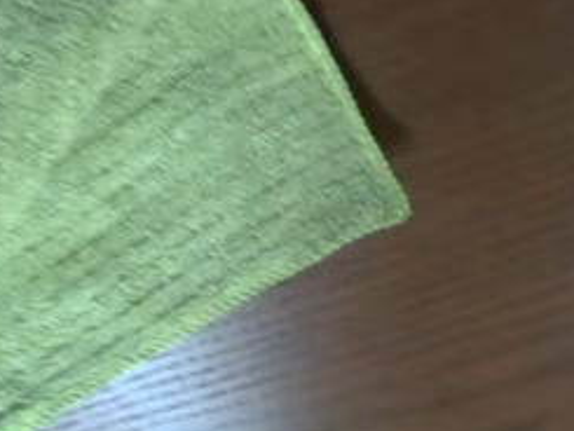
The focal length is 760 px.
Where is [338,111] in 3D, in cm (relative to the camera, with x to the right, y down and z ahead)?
(1.2, -2.6, 19.5)

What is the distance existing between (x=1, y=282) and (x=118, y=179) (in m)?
0.04

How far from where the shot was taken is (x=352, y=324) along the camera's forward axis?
231 millimetres

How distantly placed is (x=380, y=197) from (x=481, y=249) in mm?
44

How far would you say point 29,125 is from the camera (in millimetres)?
163

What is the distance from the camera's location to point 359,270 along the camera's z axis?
223 mm

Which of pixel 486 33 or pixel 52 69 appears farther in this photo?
pixel 486 33

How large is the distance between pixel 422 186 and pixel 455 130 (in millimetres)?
17

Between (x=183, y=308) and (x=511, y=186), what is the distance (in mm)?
98

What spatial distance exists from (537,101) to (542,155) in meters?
0.02

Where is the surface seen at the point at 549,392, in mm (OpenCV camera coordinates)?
(84, 58, 255)

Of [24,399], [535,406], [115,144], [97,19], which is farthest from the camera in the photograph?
[535,406]

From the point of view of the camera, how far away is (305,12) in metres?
0.18

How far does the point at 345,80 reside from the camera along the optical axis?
19.8 cm

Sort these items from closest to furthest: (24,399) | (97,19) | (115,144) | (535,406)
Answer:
(97,19) → (115,144) → (24,399) → (535,406)

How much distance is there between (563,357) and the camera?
0.25 metres

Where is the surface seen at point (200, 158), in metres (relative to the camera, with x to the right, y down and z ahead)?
(-0.023, -0.015, 0.199)

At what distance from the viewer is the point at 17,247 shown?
197 millimetres

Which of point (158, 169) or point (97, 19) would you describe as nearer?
point (97, 19)

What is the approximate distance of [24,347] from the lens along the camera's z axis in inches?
8.28

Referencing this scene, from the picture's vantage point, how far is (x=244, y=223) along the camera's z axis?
207 millimetres

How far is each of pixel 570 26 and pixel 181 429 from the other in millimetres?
159

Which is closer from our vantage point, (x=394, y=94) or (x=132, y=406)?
(x=394, y=94)
